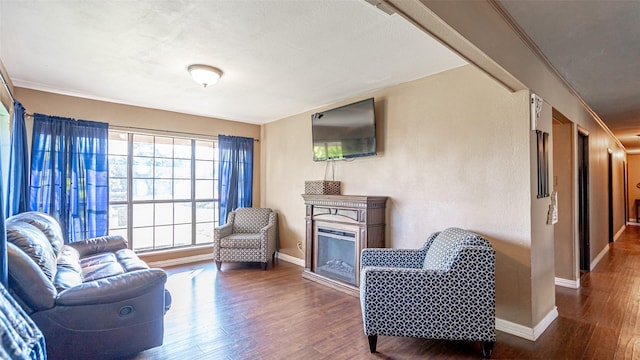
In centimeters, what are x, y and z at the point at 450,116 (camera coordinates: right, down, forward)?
(128, -62, 300)

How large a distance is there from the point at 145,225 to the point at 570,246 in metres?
5.77

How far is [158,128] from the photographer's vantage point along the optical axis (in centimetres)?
465

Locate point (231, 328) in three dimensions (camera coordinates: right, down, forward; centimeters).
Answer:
(-77, 129, 267)

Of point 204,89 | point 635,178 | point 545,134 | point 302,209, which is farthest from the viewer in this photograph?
point 635,178

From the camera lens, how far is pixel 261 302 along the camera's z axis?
3.27m

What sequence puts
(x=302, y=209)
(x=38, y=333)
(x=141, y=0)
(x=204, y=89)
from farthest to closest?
(x=302, y=209)
(x=204, y=89)
(x=141, y=0)
(x=38, y=333)

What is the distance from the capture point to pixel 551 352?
2295 mm

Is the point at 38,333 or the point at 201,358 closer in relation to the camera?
the point at 38,333

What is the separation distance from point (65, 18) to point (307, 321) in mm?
3028

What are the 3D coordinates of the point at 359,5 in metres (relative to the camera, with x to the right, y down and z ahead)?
(0.25, -1.12, 1.98)

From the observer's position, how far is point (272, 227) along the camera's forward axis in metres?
4.82

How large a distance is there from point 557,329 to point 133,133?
548 cm

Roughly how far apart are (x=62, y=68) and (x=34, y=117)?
41.8 inches

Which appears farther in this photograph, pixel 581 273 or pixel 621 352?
pixel 581 273

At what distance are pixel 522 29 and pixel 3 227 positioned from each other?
3550 mm

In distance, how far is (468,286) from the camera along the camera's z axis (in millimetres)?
2186

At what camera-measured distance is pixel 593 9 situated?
198 cm

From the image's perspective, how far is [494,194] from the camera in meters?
2.70

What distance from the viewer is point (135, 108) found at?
4441 mm

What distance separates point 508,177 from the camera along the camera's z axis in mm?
2607

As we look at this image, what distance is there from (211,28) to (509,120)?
251 cm

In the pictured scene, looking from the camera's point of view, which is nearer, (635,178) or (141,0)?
(141,0)
